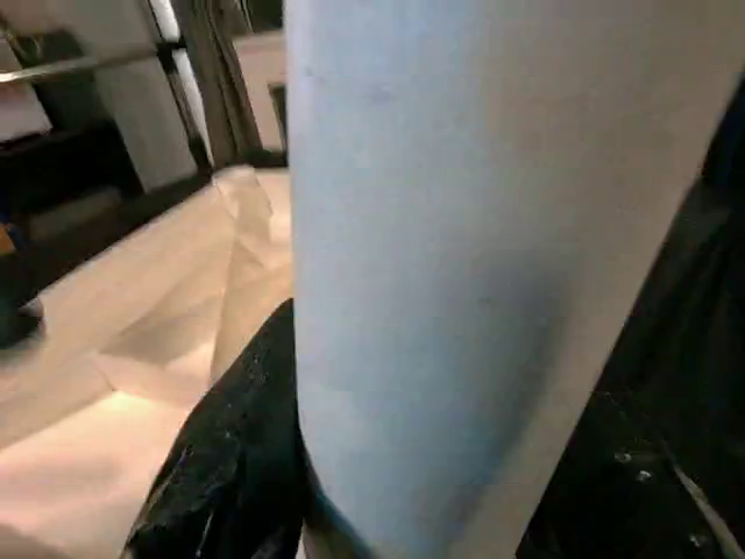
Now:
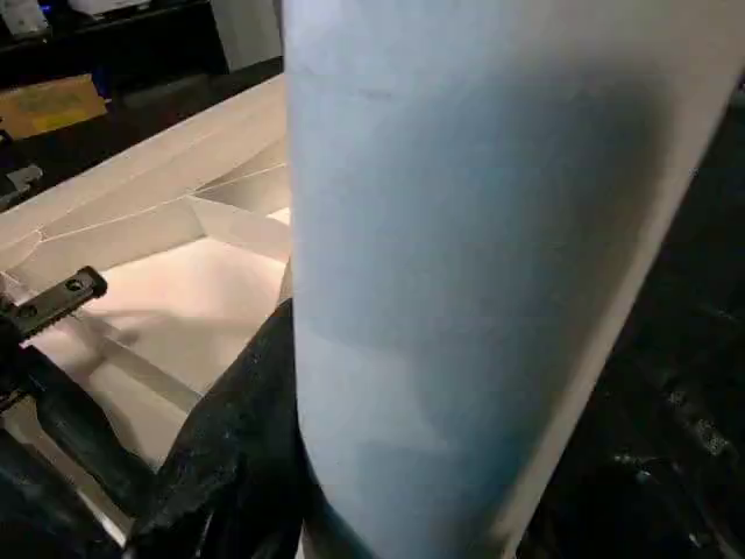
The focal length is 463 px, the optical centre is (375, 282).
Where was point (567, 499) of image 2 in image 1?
on the gripper
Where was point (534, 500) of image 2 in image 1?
on the gripper
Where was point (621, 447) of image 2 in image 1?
on the gripper
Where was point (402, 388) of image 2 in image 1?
out of view
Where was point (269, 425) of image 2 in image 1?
on the gripper
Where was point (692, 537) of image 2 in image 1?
on the gripper
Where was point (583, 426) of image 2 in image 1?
on the gripper
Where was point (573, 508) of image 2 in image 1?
on the gripper
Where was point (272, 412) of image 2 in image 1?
on the gripper
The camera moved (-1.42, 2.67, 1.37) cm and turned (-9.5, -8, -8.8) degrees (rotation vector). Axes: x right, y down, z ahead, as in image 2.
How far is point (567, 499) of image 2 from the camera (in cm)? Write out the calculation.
Same point in image 1: it moves with the camera, so can't triangulate
Depth ~ 6.8 cm
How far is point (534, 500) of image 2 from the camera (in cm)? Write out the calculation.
Same point in image 1: it moves with the camera, so can't triangulate
Depth ~ 6.9 cm
